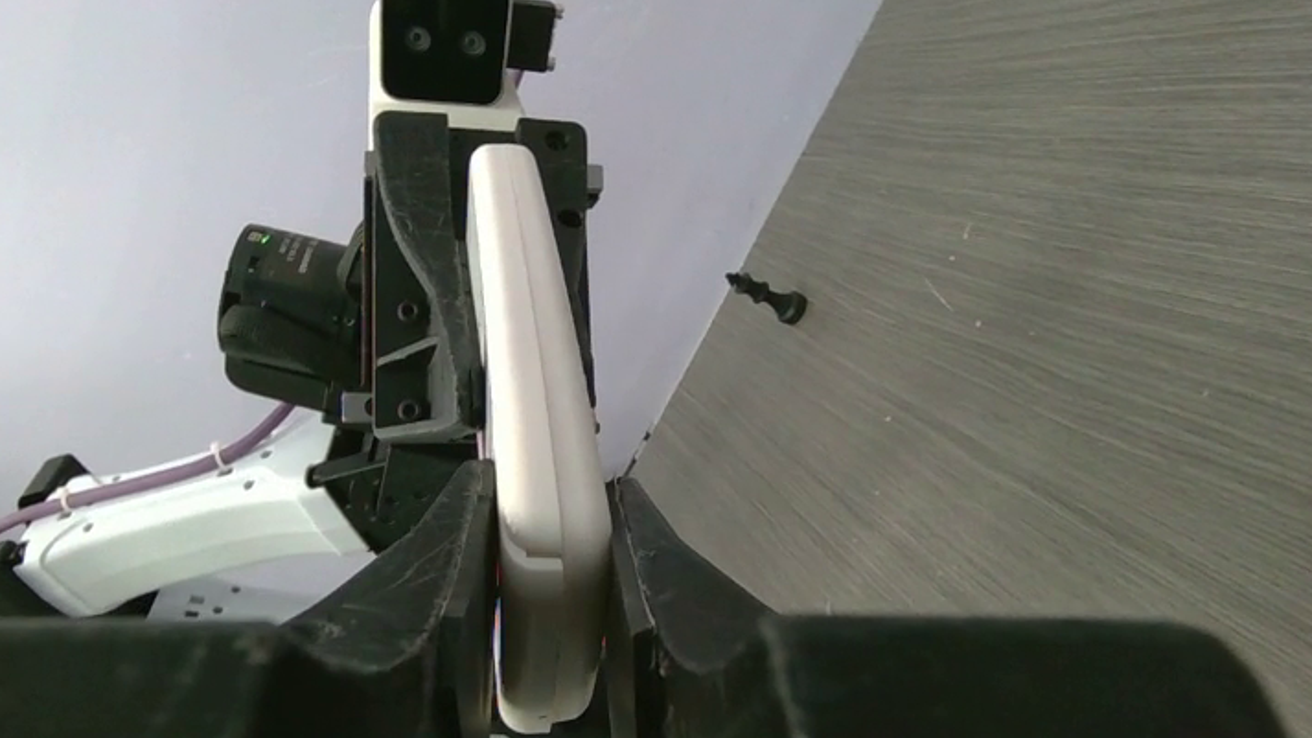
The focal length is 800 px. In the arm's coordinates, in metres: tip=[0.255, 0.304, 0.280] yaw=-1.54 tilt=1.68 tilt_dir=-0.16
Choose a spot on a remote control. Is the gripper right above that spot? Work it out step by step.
Remote control: at (540, 486)
Where the gripper would land: below the picture
Offset right in the picture ≈ 0.018 m
Offset up in the picture ≈ -0.023 m, ignoring height (the point only appears above the landing spot because of the viewpoint)
Picture right, in the arm's axes = (cos(yaw), sin(yaw)) = (cos(-1.54), sin(-1.54)) = (0.031, -1.000)
Picture up, in the arm's axes = (-sin(yaw), cos(yaw)) = (1.000, 0.031)
Move = offset right * picture right + offset up * picture up = 0.018 * (0.031, -1.000) + (-0.023) * (1.000, 0.031) = (-0.022, -0.019) m
New position = tip + move = (0.255, 0.304) + (-0.022, -0.019) = (0.233, 0.285) m
Length of the move = sqrt((-0.022)^2 + (-0.019)^2) = 0.029 m
Lined up (within 0.02 m)? 0.029 >= 0.02, so no
